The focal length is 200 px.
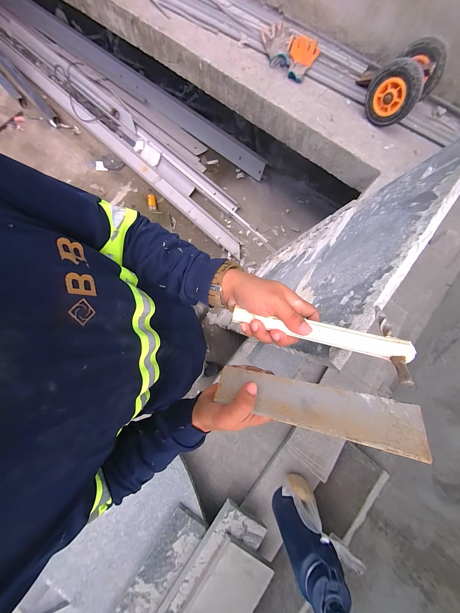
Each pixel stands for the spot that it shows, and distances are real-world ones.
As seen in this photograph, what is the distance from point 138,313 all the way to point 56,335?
0.114m

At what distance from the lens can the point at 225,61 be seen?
913 mm

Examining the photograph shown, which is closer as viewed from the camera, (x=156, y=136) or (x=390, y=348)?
(x=390, y=348)

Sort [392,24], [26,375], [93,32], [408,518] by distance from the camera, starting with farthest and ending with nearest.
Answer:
[93,32], [392,24], [408,518], [26,375]

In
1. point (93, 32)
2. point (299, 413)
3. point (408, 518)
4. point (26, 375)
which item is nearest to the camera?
point (26, 375)

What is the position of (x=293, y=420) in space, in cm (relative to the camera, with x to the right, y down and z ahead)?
(7.0, 12.6, 22.6)

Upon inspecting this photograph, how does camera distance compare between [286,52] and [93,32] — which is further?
[93,32]

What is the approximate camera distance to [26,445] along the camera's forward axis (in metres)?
0.152

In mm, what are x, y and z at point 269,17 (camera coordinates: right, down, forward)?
(184, -1336, 943)

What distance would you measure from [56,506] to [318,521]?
1.634 feet

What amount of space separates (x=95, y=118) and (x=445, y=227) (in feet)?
7.794

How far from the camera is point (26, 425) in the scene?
151 millimetres

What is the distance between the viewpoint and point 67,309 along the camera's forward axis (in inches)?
7.46

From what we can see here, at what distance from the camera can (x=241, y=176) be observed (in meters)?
1.635

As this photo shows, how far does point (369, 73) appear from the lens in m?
0.899

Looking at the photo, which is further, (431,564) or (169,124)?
(169,124)

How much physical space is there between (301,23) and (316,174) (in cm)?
70.0

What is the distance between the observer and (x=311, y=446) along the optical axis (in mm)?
571

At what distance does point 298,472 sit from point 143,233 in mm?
700

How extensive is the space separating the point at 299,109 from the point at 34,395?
1.246 metres

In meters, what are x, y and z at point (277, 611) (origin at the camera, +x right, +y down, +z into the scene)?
(0.104, 0.661, 0.441)

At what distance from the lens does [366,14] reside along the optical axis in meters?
0.796

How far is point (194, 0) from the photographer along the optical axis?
965mm
